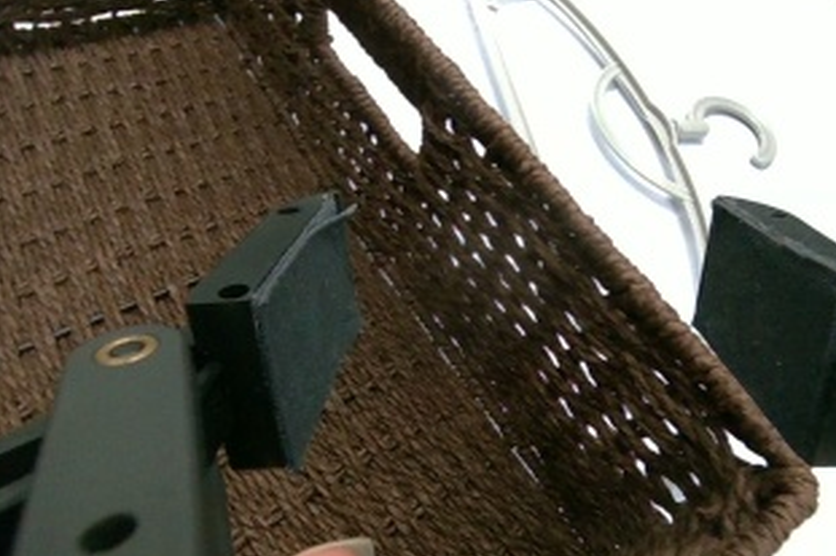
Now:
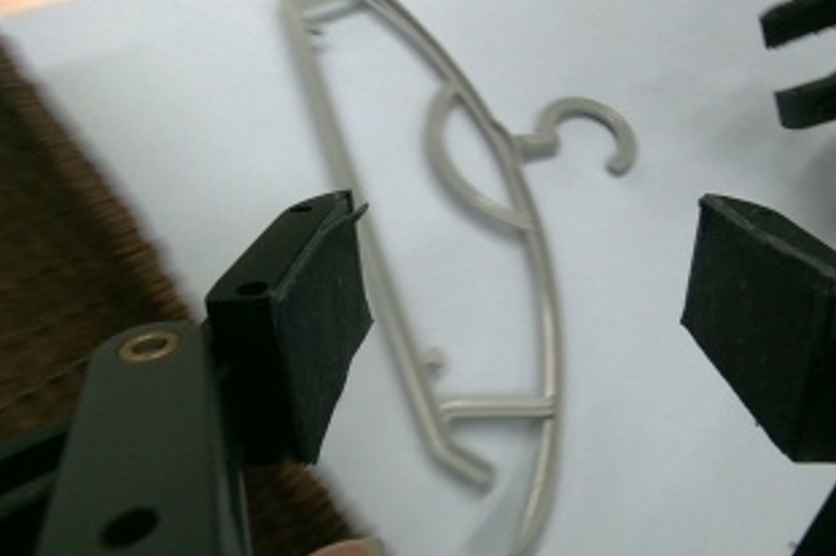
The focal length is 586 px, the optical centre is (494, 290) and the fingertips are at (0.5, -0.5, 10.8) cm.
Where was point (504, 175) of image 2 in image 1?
[660, 151]
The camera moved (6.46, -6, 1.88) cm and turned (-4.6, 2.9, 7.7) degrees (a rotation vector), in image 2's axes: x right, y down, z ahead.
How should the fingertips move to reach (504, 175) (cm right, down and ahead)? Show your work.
In image 1: (660, 151)
Lens distortion: small
Corrected for the turn = (660, 151) rotated by (4.6, -2.9, -7.7) degrees = (609, 83)
Disparity in x = 609 - 504 = 105 px
Pixels from centre = 609 - 494 = 115 px
Depth = (focal length × move right - pixels from centre × move ahead) / disparity = (586 × 6.46 - 115 × 1.88) / 105 = (3785.56 - 216.2) / 105 = 3569.36 / 105 = 34.0 cm
Right of the camera = (x - centre x) × depth / focal length = (504 - 494) × 34.0 / 586 = 0.6 cm
Down from the camera = (y - centre y) × depth / focal length = (175 - 290) × 34.0 / 586 = -6.7 cm
From the fingertips = (right, down, depth) - fingertips = (0.6, -6.7, 34.0) - (0.5, -0.5, 10.8) = (0.1, -6.2, 23.2) cm
Would closing now pinch that exact spot? no
